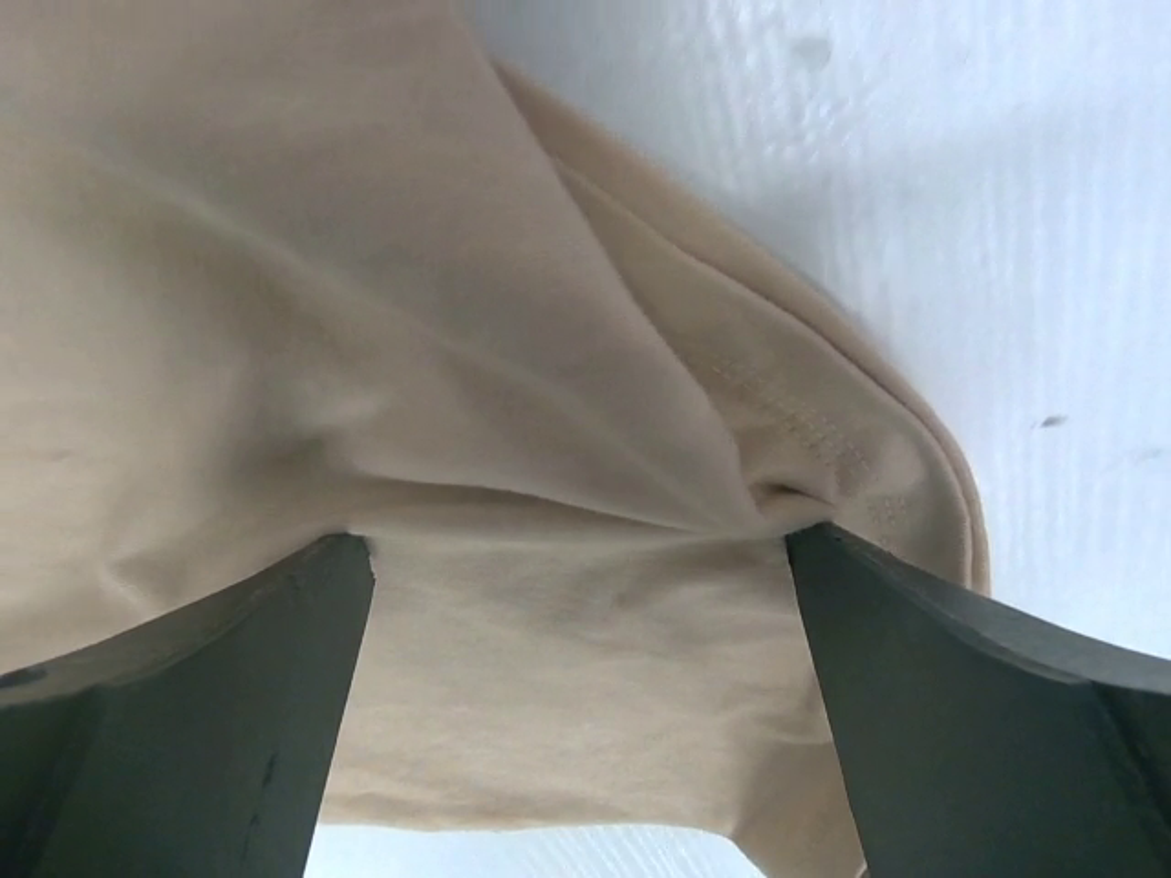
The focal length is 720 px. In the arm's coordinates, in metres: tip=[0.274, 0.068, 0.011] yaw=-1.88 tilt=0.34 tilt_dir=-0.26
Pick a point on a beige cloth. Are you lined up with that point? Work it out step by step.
Beige cloth: at (332, 282)
Where the gripper would land: (581, 533)
Gap right in the image ≈ -0.041 m
Gap up in the image ≈ 0.054 m
Image right, in the arm's axes = (cos(yaw), sin(yaw)) = (cos(-1.88), sin(-1.88)) = (-0.304, -0.953)
Image up, in the arm's axes = (-sin(yaw), cos(yaw)) = (0.953, -0.304)
Move = gap right × image right + gap up × image up = -0.041 × (-0.304, -0.953) + 0.054 × (0.953, -0.304) = (0.064, 0.023) m
New position = tip + move = (0.274, 0.068) + (0.064, 0.023) = (0.338, 0.091) m
Length of the move = √(0.064² + 0.023²) = 0.068 m
Lined up (within 0.02 m)? 0.068 ≥ 0.02, so no
